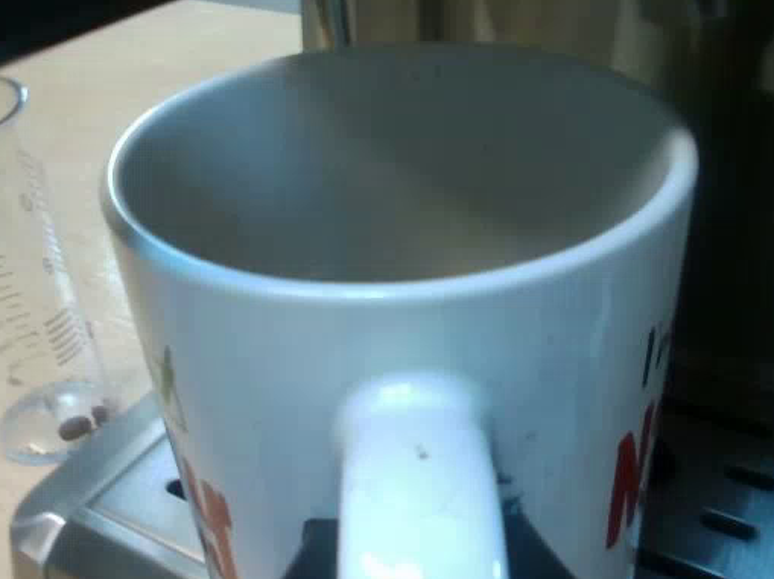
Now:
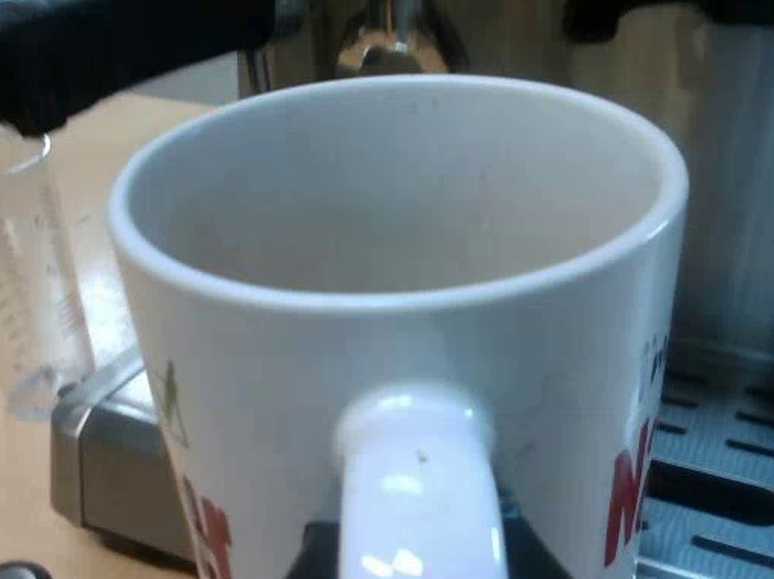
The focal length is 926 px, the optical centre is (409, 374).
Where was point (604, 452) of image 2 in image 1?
moved
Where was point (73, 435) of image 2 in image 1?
[37, 559]
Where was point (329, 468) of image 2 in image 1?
moved
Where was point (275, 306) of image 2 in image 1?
moved
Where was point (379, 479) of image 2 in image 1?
moved
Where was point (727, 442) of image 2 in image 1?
out of view
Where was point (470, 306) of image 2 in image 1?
moved
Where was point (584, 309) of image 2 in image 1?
moved
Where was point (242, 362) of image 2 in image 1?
moved
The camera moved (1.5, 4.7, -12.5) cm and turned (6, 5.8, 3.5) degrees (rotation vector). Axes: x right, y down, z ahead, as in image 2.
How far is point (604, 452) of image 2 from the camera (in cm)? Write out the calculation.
Match in image 1: it moved, so can't triangulate
Depth ≈ 13.6 cm
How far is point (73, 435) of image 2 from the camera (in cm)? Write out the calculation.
Match in image 1: (37, 559)
Lens distortion: small
Corrected for the turn = (37, 559) rotated by (-6, -5.8, -3.5) degrees = (-74, 702)
Parallax in y = 702 − 435 = 267 px
Pixels from centre = 702 − 374 = 328 px
Depth = (focal length × move down − pixels from centre × move ahead) ÷ parallax = (926 × 4.7 − 328 × (-12.5)) ÷ 267 = (4352.2 − (-4100)) ÷ 267 = 8452.2 ÷ 267 = 31.7 cm
